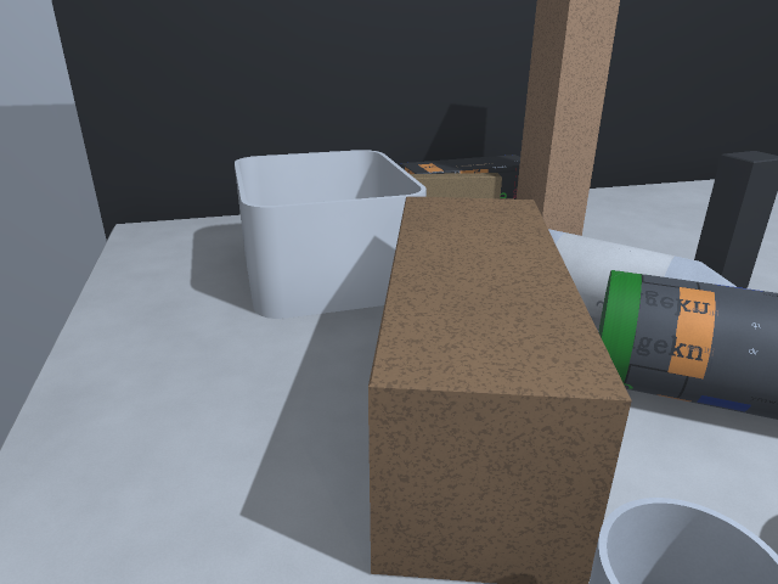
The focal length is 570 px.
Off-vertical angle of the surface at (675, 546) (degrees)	2°
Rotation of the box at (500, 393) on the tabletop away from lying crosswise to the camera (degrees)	85°
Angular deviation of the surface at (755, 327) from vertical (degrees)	49°
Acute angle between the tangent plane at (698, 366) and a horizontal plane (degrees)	84°
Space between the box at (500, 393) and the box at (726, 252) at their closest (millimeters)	158 millimetres
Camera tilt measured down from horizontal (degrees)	26°
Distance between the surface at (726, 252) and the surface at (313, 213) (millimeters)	295 millimetres
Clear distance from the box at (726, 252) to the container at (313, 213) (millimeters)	208 millimetres
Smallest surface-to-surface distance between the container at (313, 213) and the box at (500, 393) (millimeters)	21 millimetres
